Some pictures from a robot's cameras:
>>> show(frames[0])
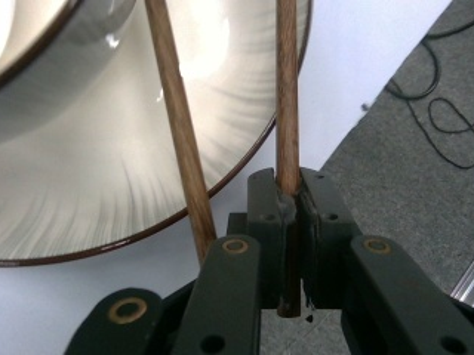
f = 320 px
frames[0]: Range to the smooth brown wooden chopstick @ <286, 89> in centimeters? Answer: 9.7 cm
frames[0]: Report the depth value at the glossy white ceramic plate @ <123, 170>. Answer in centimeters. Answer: 12.4 cm
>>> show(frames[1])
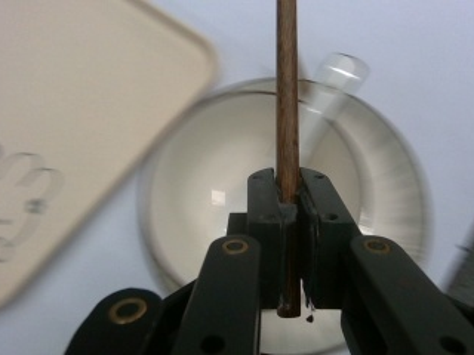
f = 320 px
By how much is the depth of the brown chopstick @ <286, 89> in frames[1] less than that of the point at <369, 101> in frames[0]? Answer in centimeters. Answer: 4.7 cm
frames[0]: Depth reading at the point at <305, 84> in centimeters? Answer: 14.3 cm
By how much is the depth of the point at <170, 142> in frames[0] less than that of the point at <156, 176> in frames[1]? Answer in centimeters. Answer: 5.8 cm
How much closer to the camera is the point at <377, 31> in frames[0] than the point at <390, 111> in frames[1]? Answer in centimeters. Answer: 10.7 cm
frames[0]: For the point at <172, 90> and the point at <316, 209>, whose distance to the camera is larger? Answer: the point at <172, 90>
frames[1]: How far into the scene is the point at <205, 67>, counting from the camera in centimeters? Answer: 27.4 cm
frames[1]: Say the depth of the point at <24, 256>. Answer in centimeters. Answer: 23.8 cm
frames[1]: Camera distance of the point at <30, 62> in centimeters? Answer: 29.1 cm
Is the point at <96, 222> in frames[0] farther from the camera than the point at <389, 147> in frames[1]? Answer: no
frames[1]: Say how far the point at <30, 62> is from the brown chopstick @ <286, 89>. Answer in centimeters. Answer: 28.4 cm
